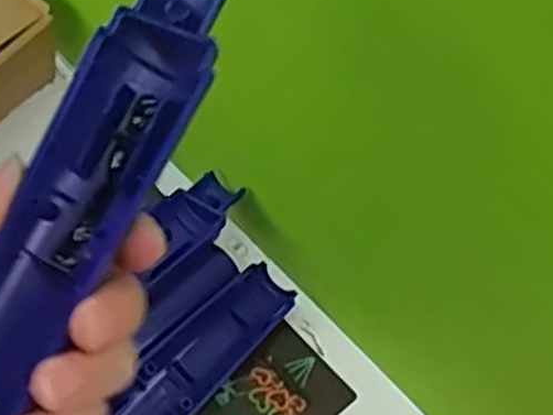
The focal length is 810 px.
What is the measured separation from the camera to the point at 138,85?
0.834 ft

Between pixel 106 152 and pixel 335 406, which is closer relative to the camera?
pixel 106 152

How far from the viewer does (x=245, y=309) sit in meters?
0.418

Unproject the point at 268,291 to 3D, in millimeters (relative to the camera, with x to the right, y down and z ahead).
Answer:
(-4, 44, 424)

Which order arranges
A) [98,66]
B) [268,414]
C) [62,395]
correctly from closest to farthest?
[62,395]
[98,66]
[268,414]

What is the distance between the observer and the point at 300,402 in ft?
1.344

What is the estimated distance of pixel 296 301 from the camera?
0.430 metres

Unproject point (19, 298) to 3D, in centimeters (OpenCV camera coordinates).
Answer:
(-7.7, 2.7, 23.9)

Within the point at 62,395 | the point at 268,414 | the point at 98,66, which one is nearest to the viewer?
the point at 62,395

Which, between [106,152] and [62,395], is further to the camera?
[106,152]

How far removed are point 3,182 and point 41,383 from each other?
5.9cm

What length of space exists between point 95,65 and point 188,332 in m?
0.193

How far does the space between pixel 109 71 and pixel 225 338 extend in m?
0.198

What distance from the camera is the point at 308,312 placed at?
43.1cm

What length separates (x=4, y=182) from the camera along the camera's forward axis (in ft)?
0.765

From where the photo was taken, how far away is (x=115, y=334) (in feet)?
0.771

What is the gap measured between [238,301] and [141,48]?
19.8 cm

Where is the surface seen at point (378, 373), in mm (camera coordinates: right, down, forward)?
(53, 87, 423)

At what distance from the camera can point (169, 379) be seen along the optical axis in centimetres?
39.3

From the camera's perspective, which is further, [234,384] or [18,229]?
[234,384]

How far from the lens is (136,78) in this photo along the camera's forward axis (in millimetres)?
253

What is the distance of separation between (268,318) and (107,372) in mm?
190

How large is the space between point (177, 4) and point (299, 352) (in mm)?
229
